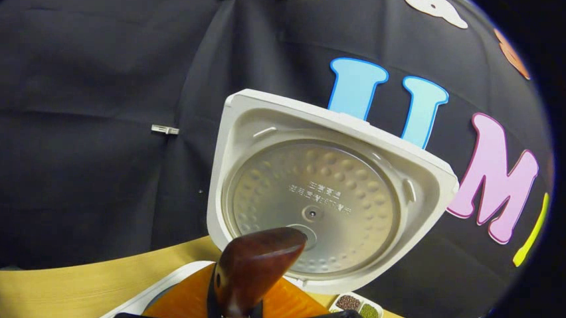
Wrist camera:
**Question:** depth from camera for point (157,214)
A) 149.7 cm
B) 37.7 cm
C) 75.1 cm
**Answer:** C

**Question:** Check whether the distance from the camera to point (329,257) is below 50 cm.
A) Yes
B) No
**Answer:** A

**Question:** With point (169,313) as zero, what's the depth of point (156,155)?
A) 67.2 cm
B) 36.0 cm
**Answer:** A

